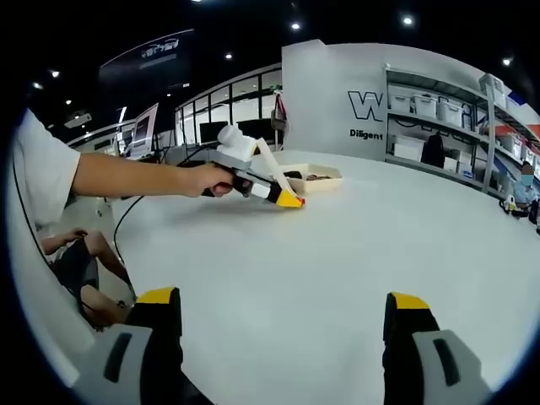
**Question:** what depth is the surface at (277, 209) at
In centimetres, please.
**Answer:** That's 34.9 centimetres.

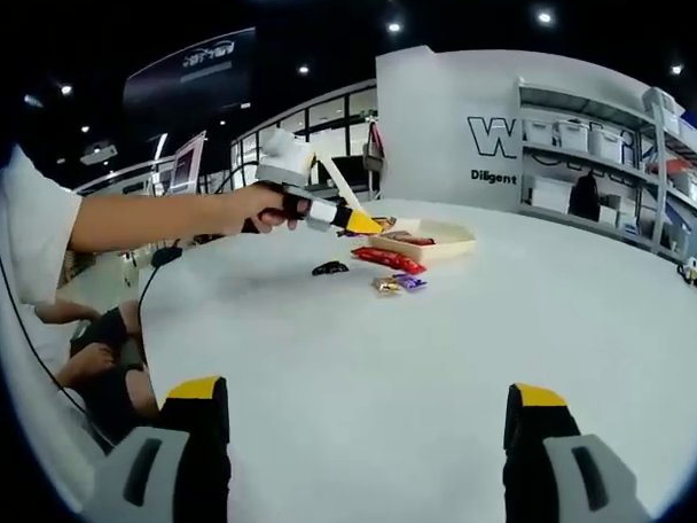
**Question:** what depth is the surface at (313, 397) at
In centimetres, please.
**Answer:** That's 15.3 centimetres.

